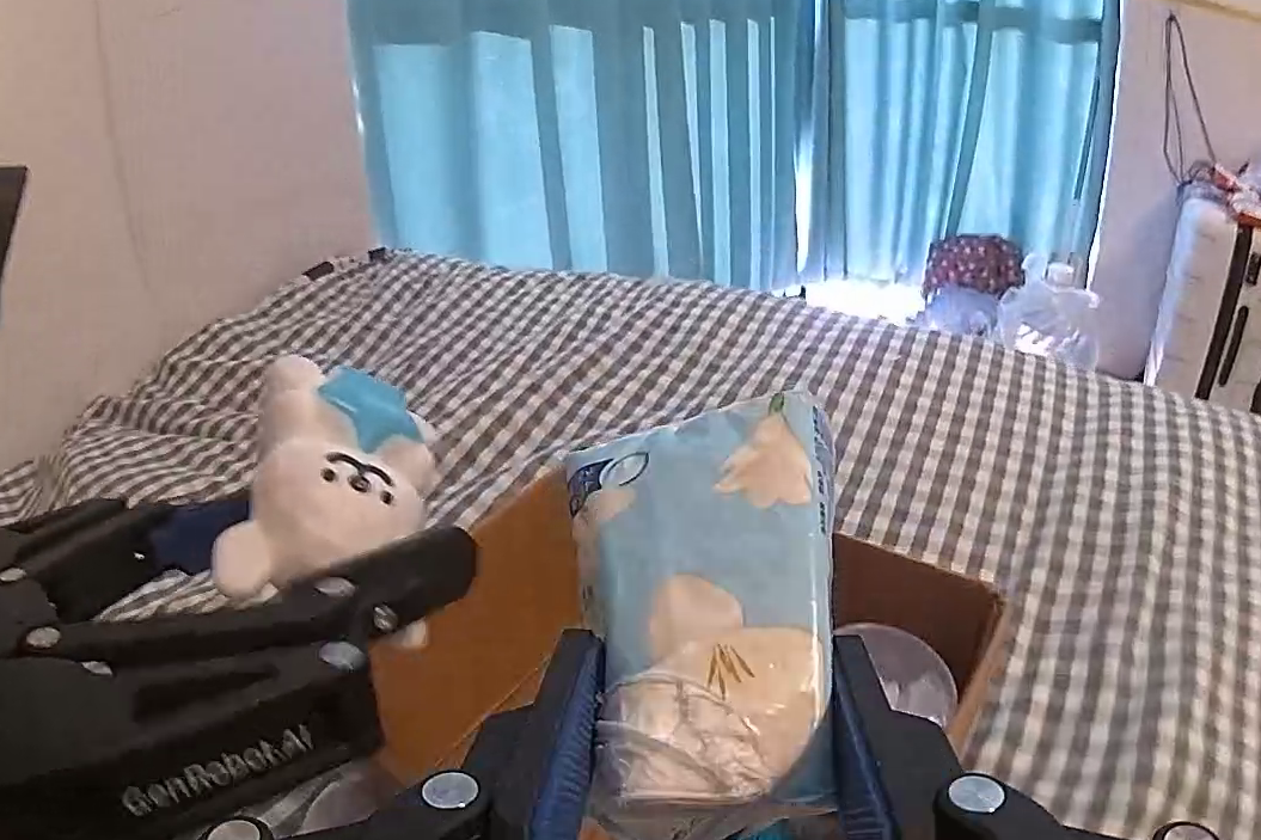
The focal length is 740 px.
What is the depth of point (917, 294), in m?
2.341
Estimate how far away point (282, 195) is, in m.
0.735
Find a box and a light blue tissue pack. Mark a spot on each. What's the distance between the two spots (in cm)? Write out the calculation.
Box: pixel (489, 643), depth ≈ 34.5 cm
Light blue tissue pack: pixel (702, 525), depth ≈ 11.6 cm
Gap across the image ≈ 13.4 cm
Depth gap = 34.5 − 11.6 = 22.9 cm
Total distance = √(gap across the image² + depth gap²) = √(13.4² + 22.9²) = 26.5 cm
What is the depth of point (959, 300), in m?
2.011
